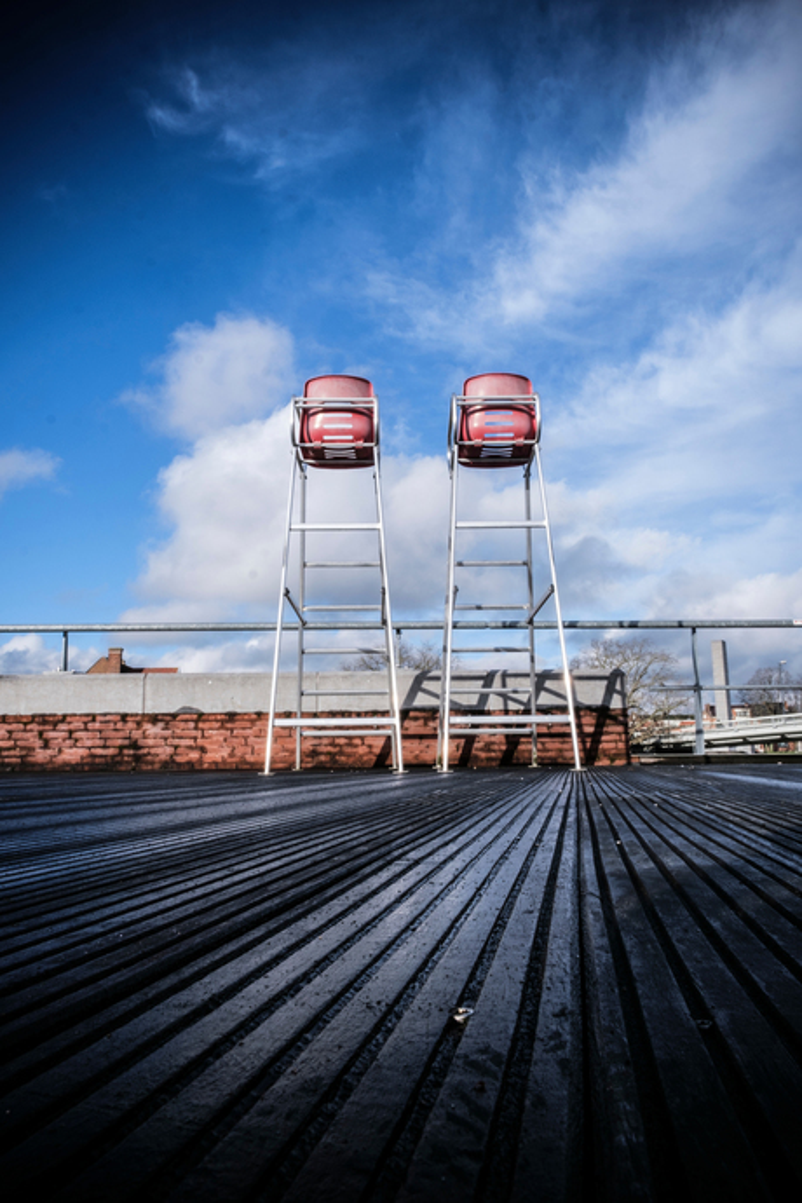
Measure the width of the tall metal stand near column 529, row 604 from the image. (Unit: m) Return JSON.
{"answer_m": 0.762}
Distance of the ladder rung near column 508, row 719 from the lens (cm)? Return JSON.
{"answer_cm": 440.8}
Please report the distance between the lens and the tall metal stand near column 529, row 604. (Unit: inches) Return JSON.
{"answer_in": 210.1}
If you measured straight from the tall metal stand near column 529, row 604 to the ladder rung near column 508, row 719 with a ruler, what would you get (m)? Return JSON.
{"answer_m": 1.176}
